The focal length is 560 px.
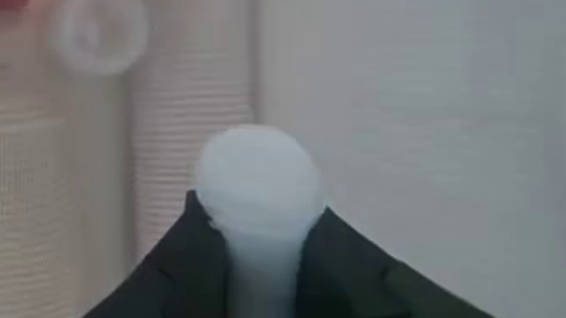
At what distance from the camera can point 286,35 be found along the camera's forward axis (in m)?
0.247

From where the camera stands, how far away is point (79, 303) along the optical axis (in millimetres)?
191

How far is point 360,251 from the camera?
0.280 ft

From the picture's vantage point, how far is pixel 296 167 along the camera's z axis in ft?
0.299

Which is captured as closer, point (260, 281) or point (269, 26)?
point (260, 281)

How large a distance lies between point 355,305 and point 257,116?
6.98 inches

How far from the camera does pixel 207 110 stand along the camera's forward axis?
216mm

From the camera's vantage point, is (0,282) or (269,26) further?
(269,26)

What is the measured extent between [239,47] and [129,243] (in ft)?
0.294

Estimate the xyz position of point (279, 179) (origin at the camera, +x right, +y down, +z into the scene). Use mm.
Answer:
(-1, 3, 89)

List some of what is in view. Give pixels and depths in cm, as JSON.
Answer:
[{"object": "white tube", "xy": [258, 200], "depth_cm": 8.6}]

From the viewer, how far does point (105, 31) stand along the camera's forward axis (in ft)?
0.600

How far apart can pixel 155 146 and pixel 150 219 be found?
2.8 centimetres

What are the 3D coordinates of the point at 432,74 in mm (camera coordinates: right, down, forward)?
(72, -42, 291)

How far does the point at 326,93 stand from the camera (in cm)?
26.2

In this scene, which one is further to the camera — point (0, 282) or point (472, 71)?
point (472, 71)

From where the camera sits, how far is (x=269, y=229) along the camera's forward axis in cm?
8.6

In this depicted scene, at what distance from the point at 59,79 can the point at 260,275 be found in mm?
164
